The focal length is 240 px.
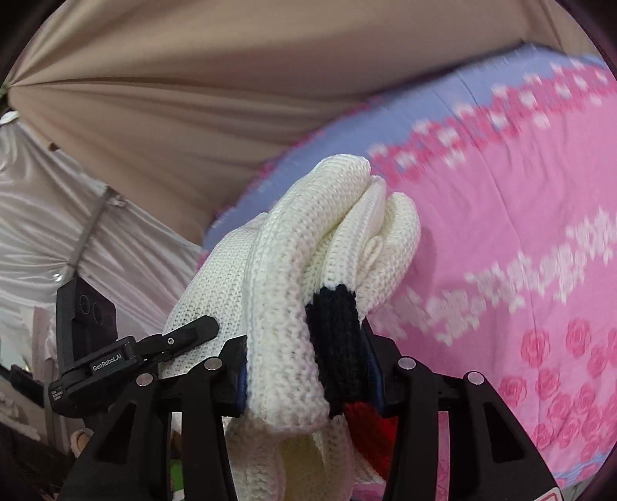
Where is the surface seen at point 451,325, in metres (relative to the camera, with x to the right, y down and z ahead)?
(0.156, 0.071, 0.220)

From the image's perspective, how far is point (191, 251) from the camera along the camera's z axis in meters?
0.867

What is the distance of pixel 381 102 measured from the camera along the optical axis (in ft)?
1.541

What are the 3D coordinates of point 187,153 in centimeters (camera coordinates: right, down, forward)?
(-38.9, -34.2, 64.3)

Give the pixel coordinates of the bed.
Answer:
[520, 231]

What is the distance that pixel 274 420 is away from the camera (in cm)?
6.8

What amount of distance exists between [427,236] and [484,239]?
7.9cm

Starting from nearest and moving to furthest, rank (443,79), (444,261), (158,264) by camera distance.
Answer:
(444,261), (443,79), (158,264)

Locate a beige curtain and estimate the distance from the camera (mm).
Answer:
(192, 96), 453 mm

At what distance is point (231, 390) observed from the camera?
7.0 cm

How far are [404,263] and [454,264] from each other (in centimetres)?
15.2

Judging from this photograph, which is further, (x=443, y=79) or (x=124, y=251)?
(x=124, y=251)

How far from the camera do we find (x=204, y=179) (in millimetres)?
748

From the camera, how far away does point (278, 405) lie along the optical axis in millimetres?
70

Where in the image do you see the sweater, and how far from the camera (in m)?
(308,251), 0.109 m

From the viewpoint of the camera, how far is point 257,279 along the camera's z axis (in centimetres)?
9.6

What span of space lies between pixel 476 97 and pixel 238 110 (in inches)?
22.04

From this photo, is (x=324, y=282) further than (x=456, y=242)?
No

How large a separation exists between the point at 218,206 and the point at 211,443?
932 mm

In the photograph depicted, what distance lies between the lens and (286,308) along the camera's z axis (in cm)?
9.1
